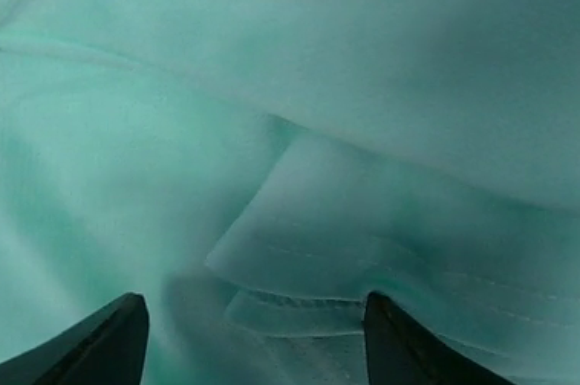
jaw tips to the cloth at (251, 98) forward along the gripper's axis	2.8 centimetres
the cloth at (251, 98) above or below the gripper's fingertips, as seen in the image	above
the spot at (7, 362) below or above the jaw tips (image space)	below
